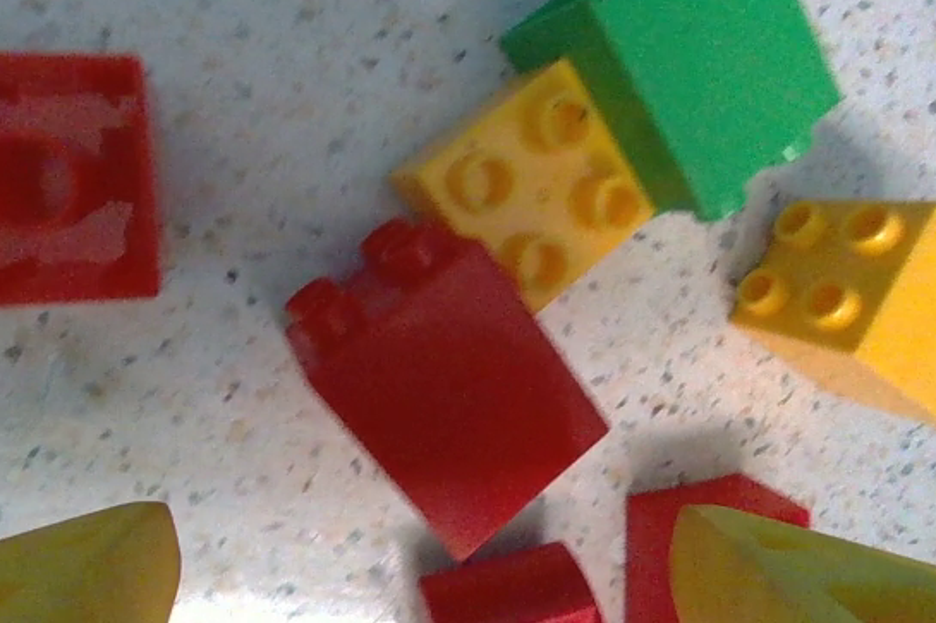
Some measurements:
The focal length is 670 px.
[INFO] approach-axis distance from the gripper tips to the big green brick located at [684, 31]: 38 millimeters
[INFO] the small red plastic brick located at [12, 158] offset from fingertips: 52 millimeters to the left, 50 millimeters up, 15 millimeters forward
[INFO] EE-frame delta to the square yellow brick located at [852, 296]: 78 millimeters to the right, 18 millimeters up, 41 millimeters forward
[INFO] the big green brick located at [684, 31] lateral position vs fingertips: 38 millimeters to the right
